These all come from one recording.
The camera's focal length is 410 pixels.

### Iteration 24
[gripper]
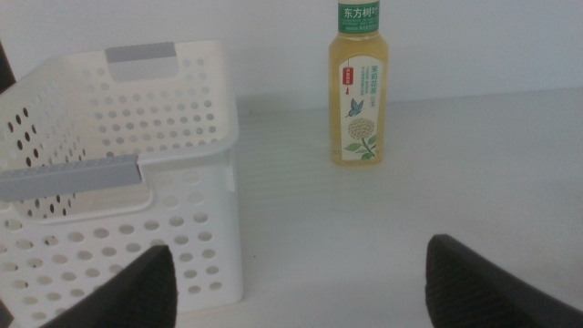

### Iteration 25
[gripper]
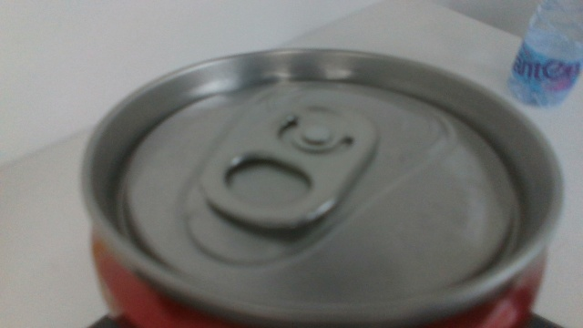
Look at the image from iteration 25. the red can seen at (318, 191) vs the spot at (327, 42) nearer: The red can seen at (318, 191).
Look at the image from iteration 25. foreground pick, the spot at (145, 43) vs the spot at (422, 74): The spot at (422, 74).
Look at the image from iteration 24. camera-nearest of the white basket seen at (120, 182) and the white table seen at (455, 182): The white basket.
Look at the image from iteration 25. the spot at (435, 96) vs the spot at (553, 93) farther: The spot at (553, 93).
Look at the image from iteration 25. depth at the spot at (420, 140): 7 inches.
